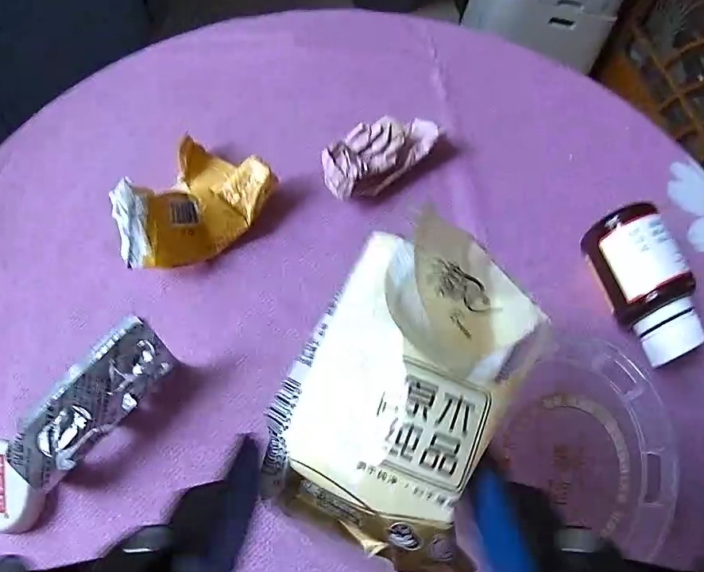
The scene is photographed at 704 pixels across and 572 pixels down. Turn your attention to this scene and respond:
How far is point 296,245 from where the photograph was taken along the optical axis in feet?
0.695

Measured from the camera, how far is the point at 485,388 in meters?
0.099

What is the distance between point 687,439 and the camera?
0.599 feet

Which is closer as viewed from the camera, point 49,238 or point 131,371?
point 131,371

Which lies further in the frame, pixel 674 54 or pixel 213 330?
pixel 674 54

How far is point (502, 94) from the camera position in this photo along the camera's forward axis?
10.67 inches

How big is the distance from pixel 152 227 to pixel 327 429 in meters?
0.122

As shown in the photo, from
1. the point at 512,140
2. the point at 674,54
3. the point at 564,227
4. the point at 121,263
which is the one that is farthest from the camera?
the point at 674,54

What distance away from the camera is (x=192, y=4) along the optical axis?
127.9 cm

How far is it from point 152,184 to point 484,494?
204 mm

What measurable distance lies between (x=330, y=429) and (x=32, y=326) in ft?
0.547

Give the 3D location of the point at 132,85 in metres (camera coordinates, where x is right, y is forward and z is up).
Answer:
(-0.132, 0.258, 0.124)

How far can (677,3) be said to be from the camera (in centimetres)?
78.1

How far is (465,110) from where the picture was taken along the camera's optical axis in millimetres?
260

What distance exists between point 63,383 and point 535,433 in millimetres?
181

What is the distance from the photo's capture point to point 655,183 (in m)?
0.253

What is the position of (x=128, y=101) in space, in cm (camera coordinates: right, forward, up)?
(-13.0, 25.2, 11.1)

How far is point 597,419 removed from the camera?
0.185m

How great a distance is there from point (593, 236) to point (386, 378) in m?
0.146

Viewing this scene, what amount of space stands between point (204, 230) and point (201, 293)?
0.026 metres

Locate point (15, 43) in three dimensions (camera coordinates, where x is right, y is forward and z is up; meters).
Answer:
(-0.495, 0.532, 0.374)

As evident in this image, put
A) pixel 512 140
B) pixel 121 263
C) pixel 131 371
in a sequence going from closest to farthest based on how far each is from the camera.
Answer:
pixel 131 371 → pixel 121 263 → pixel 512 140
